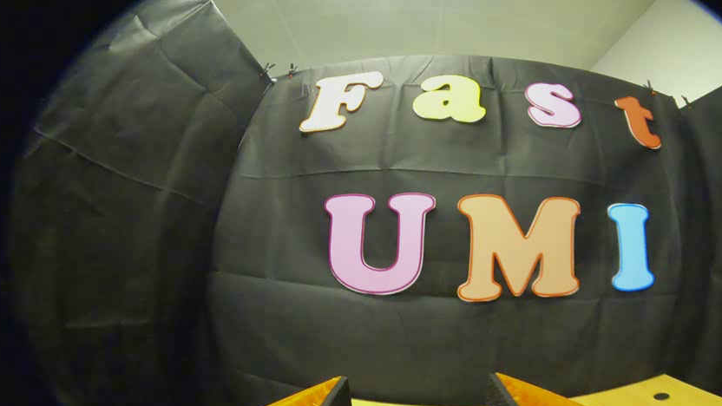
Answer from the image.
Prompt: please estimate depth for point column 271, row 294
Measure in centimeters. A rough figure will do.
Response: About 71 cm

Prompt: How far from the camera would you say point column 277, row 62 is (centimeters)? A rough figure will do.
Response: About 119 cm

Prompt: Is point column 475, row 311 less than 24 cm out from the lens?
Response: No

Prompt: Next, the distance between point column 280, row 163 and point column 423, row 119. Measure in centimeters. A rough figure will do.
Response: About 48 cm

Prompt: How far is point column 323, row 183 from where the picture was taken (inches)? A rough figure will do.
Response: About 32 in

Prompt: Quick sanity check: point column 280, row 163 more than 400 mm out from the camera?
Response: Yes

